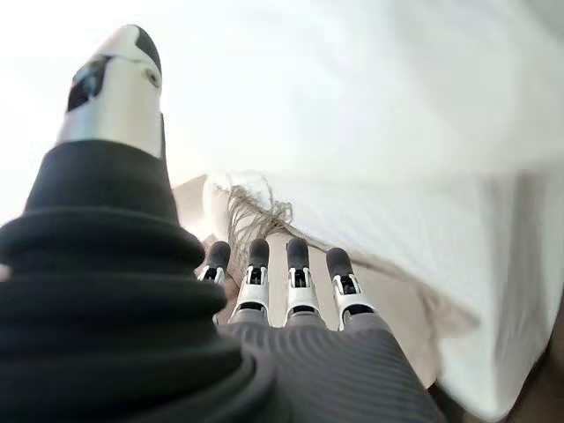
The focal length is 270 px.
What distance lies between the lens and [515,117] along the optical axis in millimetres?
336

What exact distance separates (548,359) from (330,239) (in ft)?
1.325

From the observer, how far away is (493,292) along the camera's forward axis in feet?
1.288

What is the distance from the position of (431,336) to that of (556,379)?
0.199 m

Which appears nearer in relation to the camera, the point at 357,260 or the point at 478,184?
the point at 478,184

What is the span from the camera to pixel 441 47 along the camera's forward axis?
312 millimetres

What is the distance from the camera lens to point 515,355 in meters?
0.437

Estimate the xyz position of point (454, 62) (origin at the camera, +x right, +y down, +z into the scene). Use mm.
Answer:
(210, -147, 312)

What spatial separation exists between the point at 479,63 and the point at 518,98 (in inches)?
2.72

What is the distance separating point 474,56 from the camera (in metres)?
0.312

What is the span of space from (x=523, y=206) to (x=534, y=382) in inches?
12.91

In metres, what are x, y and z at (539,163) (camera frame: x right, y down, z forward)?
(0.349, -0.041, 0.358)

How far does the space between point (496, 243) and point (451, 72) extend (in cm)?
23.1

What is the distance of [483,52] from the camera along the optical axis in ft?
1.024

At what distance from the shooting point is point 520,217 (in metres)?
0.374

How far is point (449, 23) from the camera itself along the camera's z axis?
0.300 m

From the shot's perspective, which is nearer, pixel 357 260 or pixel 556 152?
pixel 556 152

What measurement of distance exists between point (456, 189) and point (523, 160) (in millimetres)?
80

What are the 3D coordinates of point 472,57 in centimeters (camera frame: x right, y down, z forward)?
(23.0, -15.2, 31.2)

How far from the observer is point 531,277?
16.04 inches
